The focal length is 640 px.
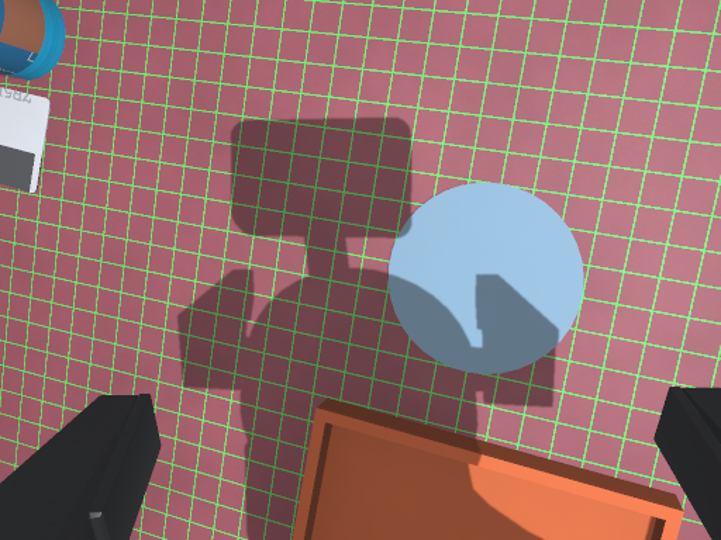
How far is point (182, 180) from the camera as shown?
13.34 inches

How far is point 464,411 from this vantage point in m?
0.308

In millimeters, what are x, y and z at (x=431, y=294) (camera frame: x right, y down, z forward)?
(34, 12, 304)

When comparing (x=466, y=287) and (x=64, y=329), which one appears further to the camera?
(x=64, y=329)

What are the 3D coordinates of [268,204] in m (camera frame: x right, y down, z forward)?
(-0.047, -0.033, 0.327)

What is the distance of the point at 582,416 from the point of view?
11.56 inches

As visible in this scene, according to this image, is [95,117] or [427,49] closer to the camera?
[427,49]

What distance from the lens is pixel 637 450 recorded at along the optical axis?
28.8cm

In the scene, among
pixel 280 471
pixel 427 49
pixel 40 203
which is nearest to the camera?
pixel 427 49

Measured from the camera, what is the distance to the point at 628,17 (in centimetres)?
27.4

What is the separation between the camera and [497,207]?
0.292m

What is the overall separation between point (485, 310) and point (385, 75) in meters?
0.121

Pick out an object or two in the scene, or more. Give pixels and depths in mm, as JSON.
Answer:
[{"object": "coaster", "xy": [486, 277], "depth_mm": 296}]

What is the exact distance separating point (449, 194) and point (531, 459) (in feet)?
0.420

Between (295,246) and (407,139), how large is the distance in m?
0.078

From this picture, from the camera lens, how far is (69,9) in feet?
1.143

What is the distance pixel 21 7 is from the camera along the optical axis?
1.054ft

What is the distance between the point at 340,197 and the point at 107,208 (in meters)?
0.134
